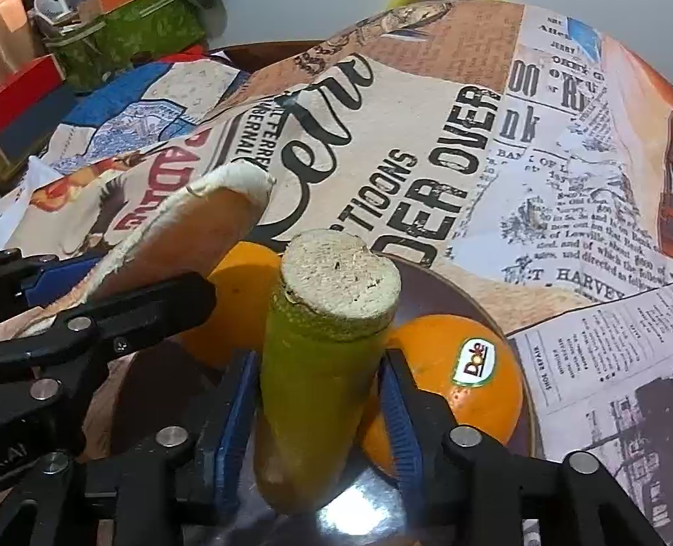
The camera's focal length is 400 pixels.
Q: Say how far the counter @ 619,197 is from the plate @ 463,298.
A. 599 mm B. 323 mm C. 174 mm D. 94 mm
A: C
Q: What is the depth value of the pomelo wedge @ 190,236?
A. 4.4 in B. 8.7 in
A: A
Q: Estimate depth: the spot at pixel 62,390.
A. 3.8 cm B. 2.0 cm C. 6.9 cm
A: C
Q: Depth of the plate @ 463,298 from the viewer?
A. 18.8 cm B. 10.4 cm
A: A
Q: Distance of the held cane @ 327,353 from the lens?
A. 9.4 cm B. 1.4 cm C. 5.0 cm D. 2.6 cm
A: A
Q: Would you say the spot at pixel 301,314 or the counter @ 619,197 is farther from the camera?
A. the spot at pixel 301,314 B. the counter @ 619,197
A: B
